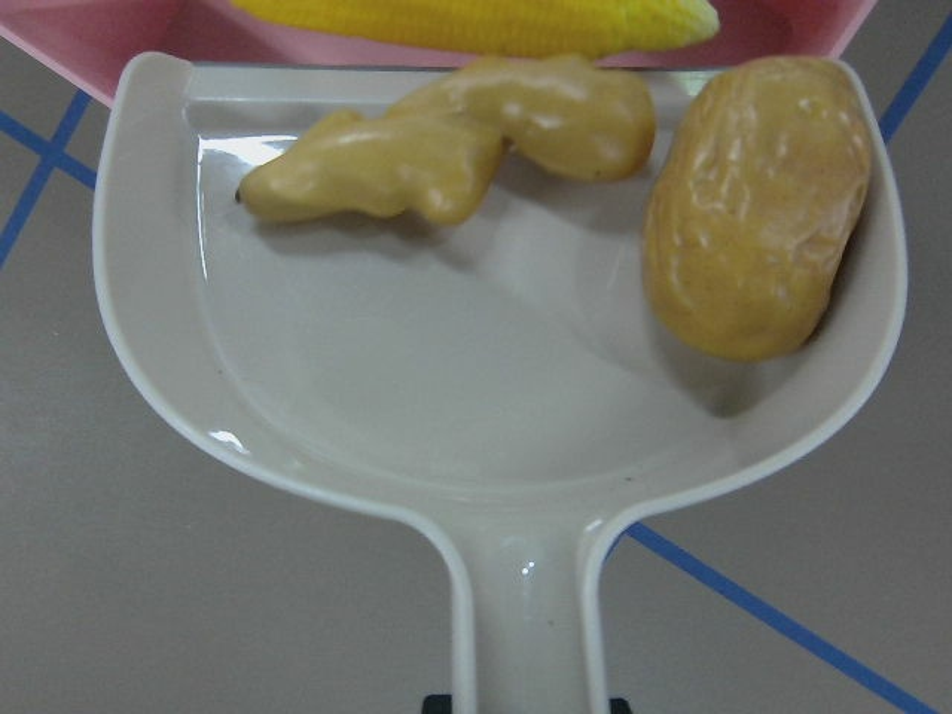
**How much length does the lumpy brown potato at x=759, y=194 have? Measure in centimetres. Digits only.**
8.1

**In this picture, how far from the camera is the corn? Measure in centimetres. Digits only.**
24.1

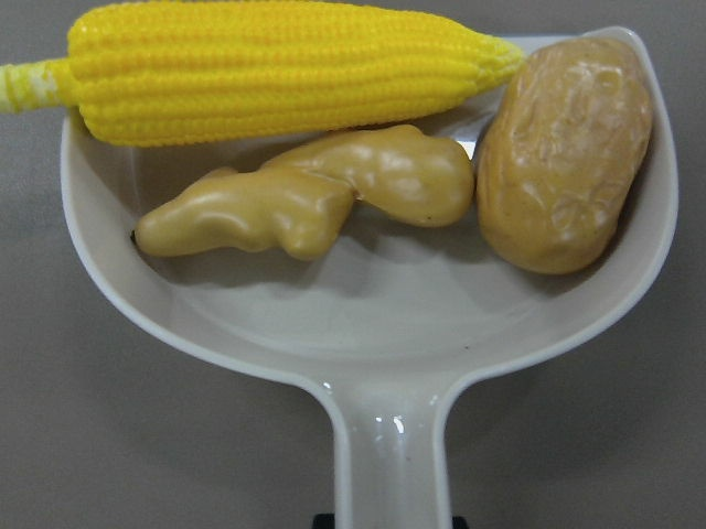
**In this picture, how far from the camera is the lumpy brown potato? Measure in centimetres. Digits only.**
17.4

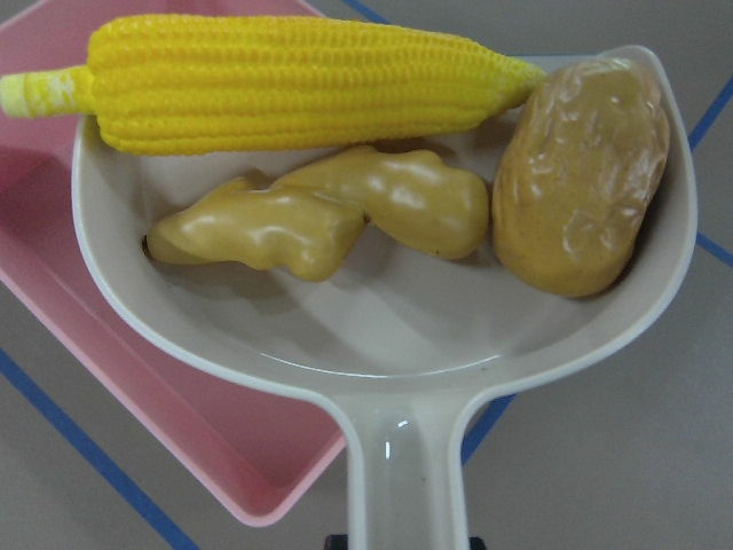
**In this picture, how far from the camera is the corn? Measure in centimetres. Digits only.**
16.5

